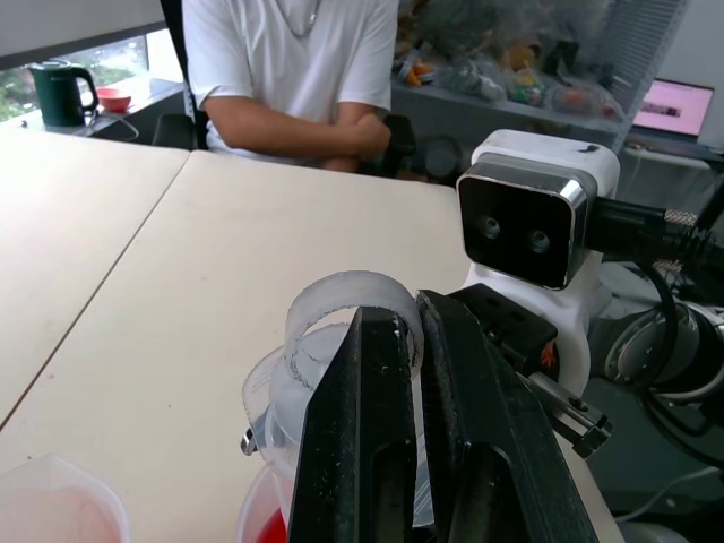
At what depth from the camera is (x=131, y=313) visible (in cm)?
35.7

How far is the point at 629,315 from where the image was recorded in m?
0.225

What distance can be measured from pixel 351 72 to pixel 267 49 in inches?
6.44

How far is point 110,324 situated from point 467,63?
55.14 inches

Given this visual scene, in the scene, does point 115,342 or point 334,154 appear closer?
point 115,342

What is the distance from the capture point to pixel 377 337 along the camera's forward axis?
0.076 meters

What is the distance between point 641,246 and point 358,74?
0.840m

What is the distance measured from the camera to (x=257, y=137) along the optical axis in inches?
32.50

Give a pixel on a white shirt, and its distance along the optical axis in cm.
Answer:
(294, 67), 85.3 cm

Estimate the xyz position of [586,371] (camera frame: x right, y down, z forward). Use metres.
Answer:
(0.083, 0.036, 0.166)

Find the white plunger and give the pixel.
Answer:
(345, 317)

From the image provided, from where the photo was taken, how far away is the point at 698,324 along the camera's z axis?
24.7 centimetres

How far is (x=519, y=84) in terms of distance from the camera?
1.445 m

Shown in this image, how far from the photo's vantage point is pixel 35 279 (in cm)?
36.7

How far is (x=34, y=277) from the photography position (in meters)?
0.369

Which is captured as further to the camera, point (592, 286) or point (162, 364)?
point (162, 364)

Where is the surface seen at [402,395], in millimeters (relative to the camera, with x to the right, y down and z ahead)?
(6, 18, 65)

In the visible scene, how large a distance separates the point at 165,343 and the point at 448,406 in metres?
0.318
